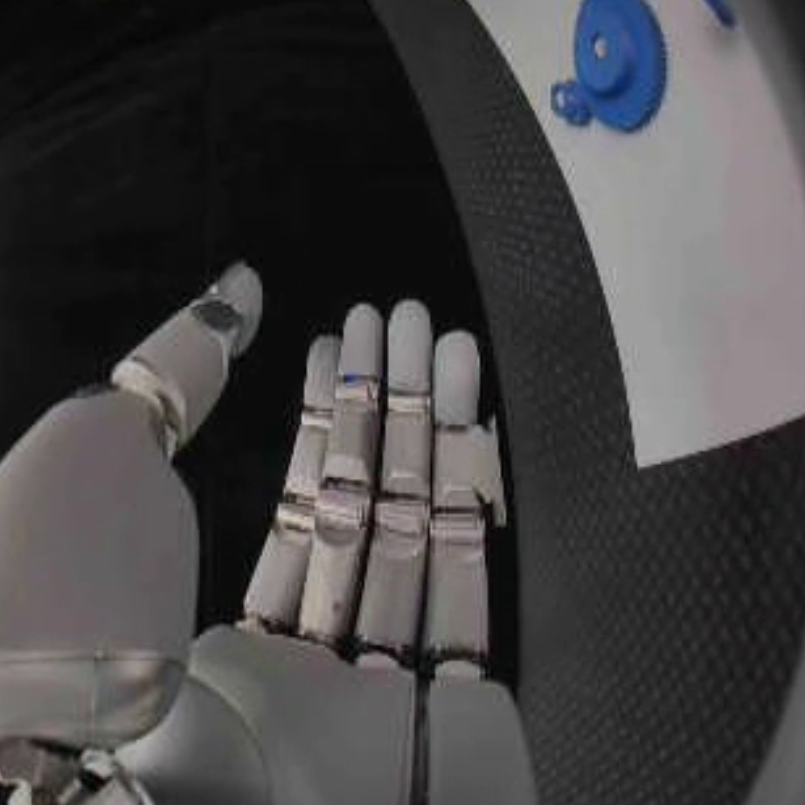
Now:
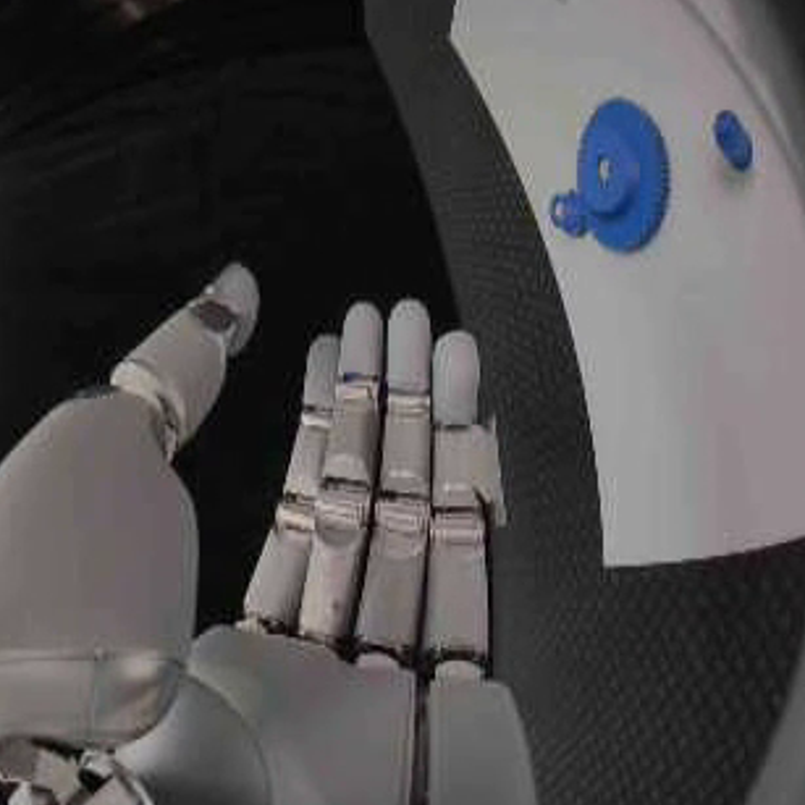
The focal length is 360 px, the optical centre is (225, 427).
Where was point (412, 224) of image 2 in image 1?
[413, 165]
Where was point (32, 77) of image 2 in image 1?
[17, 61]
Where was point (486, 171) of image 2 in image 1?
[484, 86]
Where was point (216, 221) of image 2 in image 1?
[213, 179]
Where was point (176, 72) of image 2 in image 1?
[163, 38]
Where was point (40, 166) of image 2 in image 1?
[32, 148]
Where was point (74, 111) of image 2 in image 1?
[62, 89]
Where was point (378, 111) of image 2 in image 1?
[372, 57]
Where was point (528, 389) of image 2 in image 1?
[543, 299]
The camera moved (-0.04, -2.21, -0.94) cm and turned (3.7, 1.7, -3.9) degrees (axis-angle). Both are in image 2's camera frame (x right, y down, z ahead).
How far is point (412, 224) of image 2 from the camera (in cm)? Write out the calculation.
Same point in image 1: (413, 165)
Lens distortion: too large to triangulate
Estimated depth ≈ 67.5 cm
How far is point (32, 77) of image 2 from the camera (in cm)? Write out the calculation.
Same point in image 1: (17, 61)
Lens distortion: too large to triangulate
Estimated depth ≈ 106.0 cm
